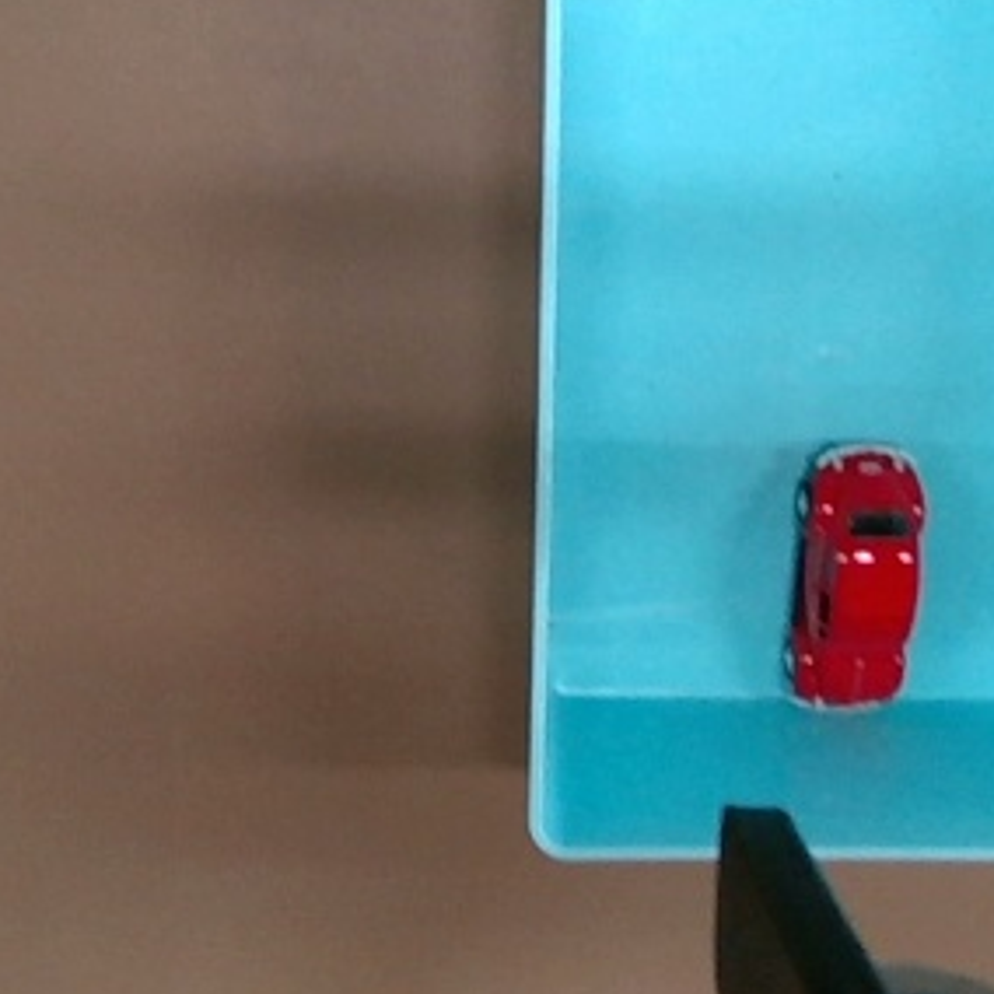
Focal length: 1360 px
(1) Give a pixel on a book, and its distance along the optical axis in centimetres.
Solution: No book in view
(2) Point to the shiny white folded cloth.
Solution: Not in the image
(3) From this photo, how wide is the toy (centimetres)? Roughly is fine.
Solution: 5 centimeters
